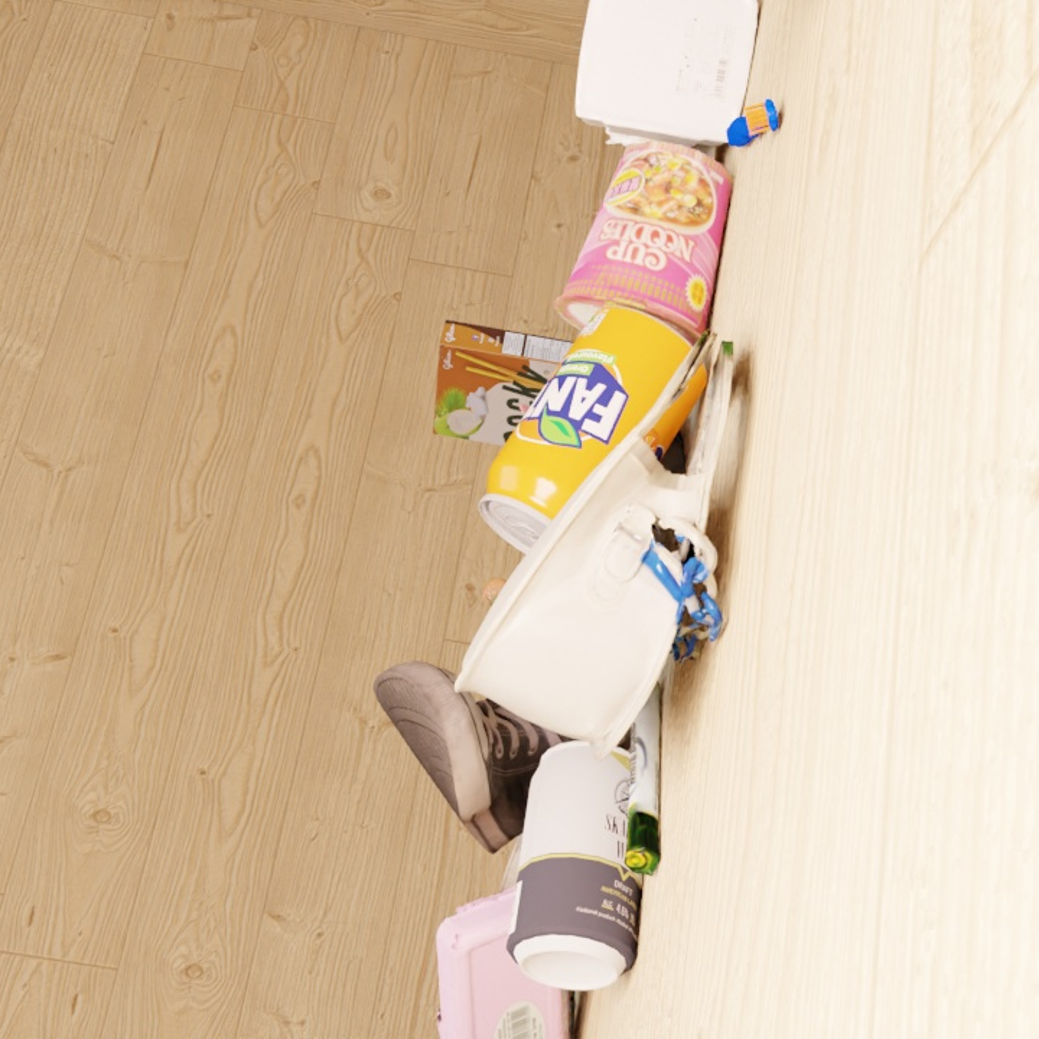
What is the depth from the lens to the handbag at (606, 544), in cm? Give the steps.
Edges: (729, 343), (459, 692)
Physical size across the view ≈ 20.6 cm
Size in the image = √((729 − 459)² + (692 − 343)²) = 441 px
Focal length ≈ 1320 px
Distance = focal length × physical size / size in the image = 1320 × 20.6 / 441 = 61.7 cm
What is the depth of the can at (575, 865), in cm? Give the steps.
Edges: (586, 743), (553, 988)
Physical size across the view ≈ 12.9 cm
Size in the image = √((586 − 553)² + (988 − 743)²) = 247 px
Distance = focal length × physical size / size in the image = 1320 × 12.9 / 247 = 68.9 cm
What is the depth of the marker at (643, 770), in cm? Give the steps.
Edges: (649, 696), (648, 875)
Physical size across the view ≈ 9.3 cm
Size in the image = √((649 − 648)² + (875 − 696)²) = 179 px
Distance = focal length × physical size / size in the image = 1320 × 9.3 / 179 = 68.6 cm
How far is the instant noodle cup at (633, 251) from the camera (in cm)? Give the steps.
Edges: (662, 142), (632, 308)
Physical size across the view ≈ 10.4 cm
Size in the image = √((662 − 632)² + (308 − 142)²) = 169 px
Distance = focal length × physical size / size in the image = 1320 × 10.4 / 169 = 81.2 cm
